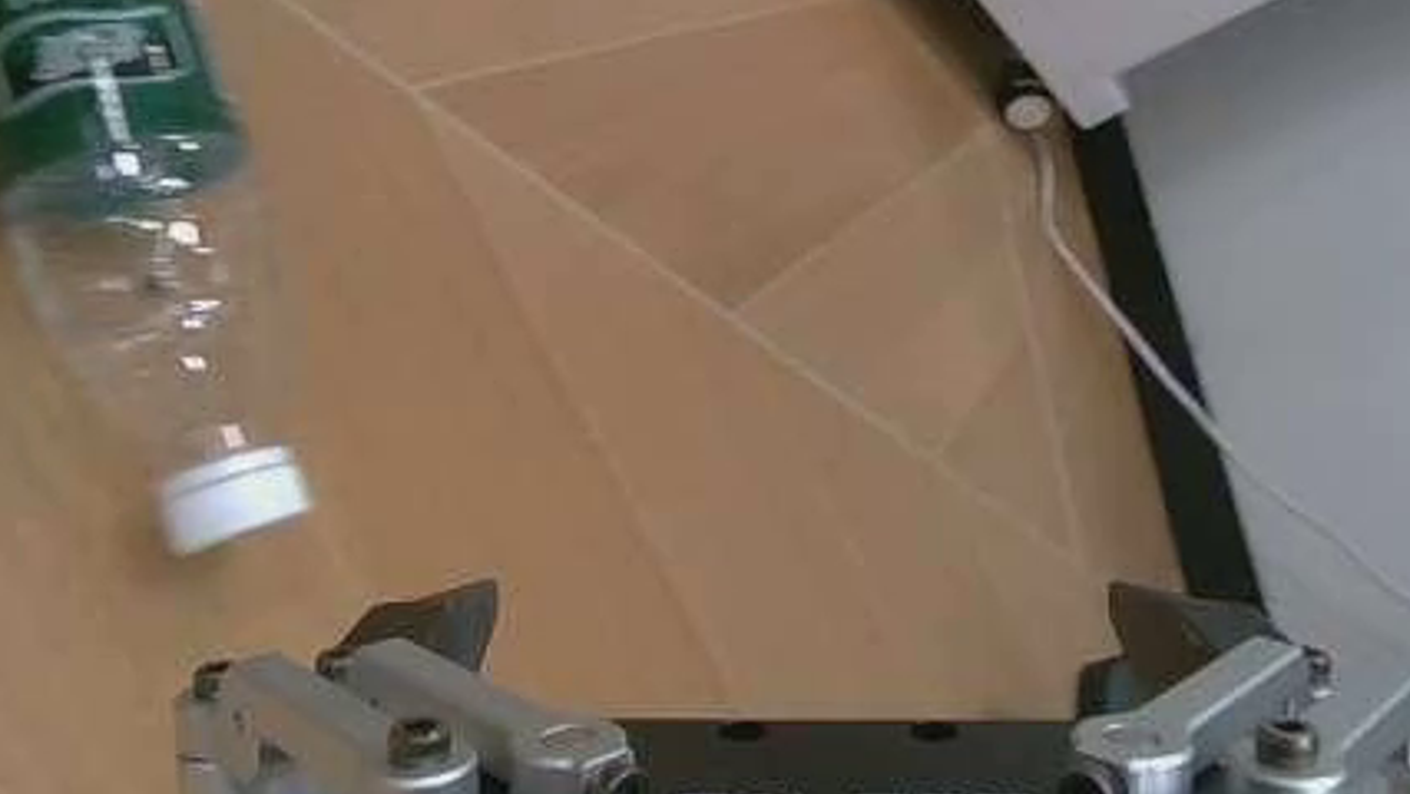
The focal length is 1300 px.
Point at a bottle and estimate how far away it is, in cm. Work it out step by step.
Pixel: (114, 150)
Edge pixels: (7, 232), (247, 145)
Span in pixels = √((247 − 7)² + (232 − 145)²) = 255 px
True span ≈ 6.0 cm
Distance = focal length × true span ÷ span in pixels = 1300 × 6.0 ÷ 255 = 30.6 cm
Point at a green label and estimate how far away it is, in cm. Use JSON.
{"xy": [71, 28], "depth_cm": 30.7}
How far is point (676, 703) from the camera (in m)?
0.483
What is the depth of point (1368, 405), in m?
1.060
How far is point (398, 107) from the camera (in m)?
0.480
